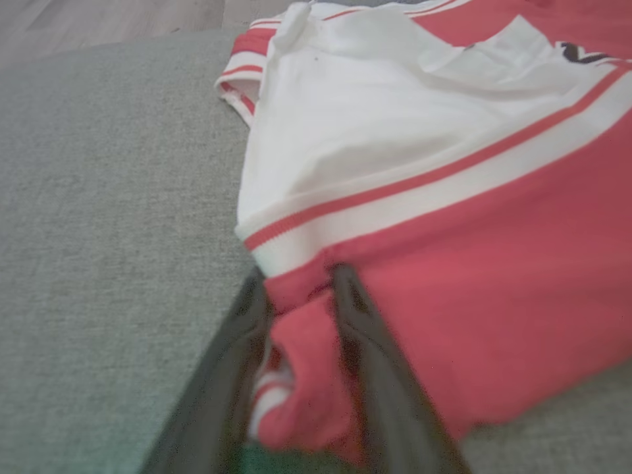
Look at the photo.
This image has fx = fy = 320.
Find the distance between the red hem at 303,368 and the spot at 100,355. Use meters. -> Roughly 0.06 m in a straight line.
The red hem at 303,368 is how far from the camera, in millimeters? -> Its depth is about 75 mm.
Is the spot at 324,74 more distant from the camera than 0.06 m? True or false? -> True.
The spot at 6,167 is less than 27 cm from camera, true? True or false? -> True.
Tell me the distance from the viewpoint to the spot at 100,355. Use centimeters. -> Close to 8 cm.
